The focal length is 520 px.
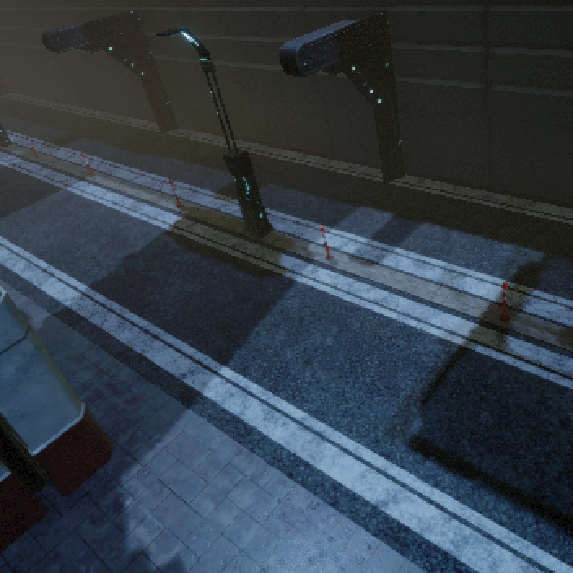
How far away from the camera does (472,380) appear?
9235 millimetres

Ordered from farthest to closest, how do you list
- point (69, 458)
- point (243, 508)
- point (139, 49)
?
point (139, 49) > point (69, 458) > point (243, 508)

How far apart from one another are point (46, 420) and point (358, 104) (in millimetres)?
11972

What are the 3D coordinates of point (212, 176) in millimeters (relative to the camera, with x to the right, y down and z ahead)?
(-2495, -3954, 18914)

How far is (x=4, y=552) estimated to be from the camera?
30.2ft

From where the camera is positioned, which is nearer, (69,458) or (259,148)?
(69,458)

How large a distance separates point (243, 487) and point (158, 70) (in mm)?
18795

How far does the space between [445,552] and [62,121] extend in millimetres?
27618

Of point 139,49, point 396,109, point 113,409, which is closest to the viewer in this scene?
point 113,409

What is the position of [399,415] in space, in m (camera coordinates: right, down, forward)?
(2.01, 2.23, 9.09)

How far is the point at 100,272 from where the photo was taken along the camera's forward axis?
15.3 meters

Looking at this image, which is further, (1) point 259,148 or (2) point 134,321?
(1) point 259,148

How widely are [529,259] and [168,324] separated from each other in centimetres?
850

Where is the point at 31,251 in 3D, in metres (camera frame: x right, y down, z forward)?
(-7.42, -1.15, 17.17)

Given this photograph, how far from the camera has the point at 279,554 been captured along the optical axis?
25.9 feet

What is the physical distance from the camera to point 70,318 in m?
13.8

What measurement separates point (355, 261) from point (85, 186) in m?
12.1

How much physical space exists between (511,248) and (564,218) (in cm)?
187

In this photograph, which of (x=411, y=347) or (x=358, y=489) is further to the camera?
(x=411, y=347)

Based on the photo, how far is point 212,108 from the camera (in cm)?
2159

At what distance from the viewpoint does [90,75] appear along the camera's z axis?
27289 millimetres

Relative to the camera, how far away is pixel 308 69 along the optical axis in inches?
464

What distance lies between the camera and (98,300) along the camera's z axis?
46.6 feet
